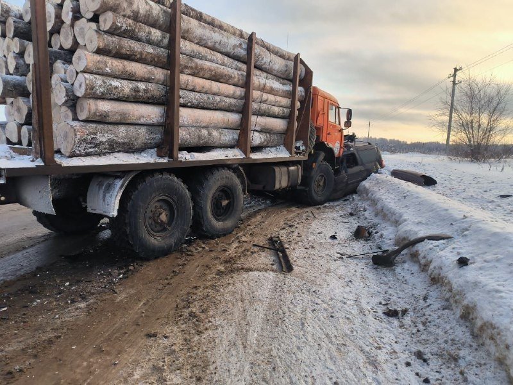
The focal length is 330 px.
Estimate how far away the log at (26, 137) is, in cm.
410.2
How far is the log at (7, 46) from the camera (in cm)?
433.6
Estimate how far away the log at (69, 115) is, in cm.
389.5
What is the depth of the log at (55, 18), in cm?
400.0
